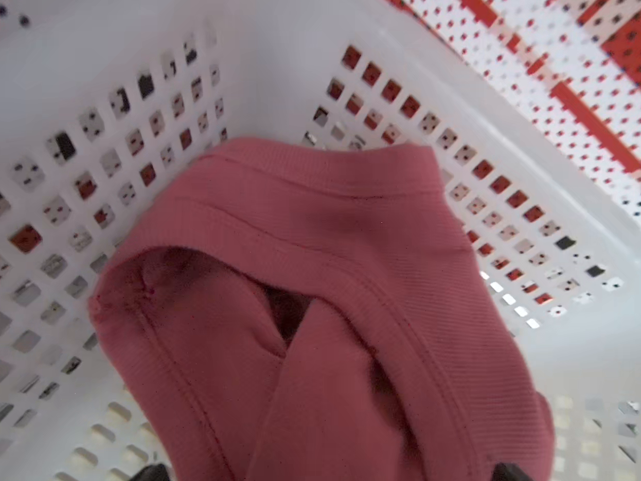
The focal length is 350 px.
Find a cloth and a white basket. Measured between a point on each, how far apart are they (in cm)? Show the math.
Cloth: at (306, 340), depth ≈ 11.9 cm
White basket: at (622, 347), depth ≈ 17.2 cm
Gap in the image plane ≈ 15.3 cm
Depth gap = 17.2 − 11.9 = 5.3 cm
Distance = √(gap in the image plane² + depth gap²) = √(15.3² + 5.3²) = 16.2 cm
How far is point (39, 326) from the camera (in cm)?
11.5
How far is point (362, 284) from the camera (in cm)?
12.7
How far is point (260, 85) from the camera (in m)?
0.161
